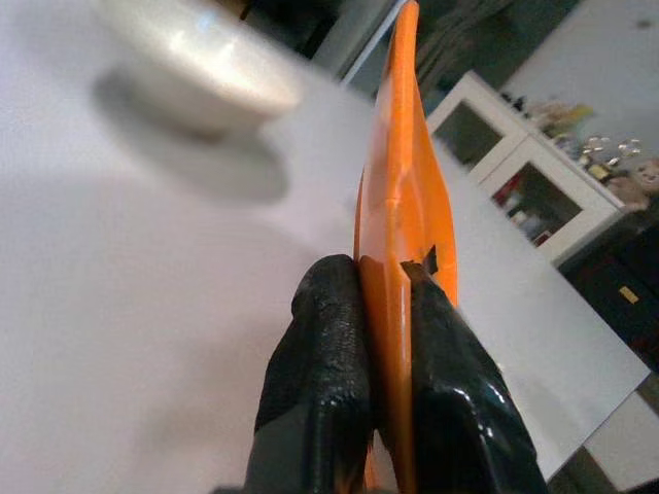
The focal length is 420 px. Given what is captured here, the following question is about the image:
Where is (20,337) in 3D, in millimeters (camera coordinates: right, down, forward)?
(-116, 33, 155)

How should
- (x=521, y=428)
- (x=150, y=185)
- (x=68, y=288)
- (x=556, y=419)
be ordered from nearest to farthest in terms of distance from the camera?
(x=521, y=428), (x=68, y=288), (x=150, y=185), (x=556, y=419)

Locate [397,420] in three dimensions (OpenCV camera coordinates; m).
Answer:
(0.009, 0.025, 0.061)

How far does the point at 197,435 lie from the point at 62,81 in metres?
0.25

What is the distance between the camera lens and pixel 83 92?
287 millimetres

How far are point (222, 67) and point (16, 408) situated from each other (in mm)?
304

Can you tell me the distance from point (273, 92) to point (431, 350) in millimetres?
332

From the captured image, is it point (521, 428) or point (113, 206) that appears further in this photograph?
point (113, 206)

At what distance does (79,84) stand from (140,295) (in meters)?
0.18

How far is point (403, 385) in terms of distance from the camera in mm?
61

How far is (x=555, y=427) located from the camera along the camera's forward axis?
14.37 inches

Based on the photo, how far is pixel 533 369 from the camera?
16.73 inches

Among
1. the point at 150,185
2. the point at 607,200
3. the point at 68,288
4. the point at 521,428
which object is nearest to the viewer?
the point at 521,428

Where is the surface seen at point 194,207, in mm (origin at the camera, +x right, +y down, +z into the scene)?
(-91, -26, 274)

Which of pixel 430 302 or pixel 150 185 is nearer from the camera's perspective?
pixel 430 302

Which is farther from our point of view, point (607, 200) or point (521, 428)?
point (607, 200)

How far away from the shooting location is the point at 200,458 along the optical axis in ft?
0.54

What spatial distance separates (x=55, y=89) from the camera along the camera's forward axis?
271 millimetres

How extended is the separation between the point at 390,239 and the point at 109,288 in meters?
0.17

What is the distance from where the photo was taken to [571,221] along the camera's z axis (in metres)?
1.10

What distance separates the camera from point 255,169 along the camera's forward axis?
1.190 ft

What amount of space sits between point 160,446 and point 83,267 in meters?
0.09

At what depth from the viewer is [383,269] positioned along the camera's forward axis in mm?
69
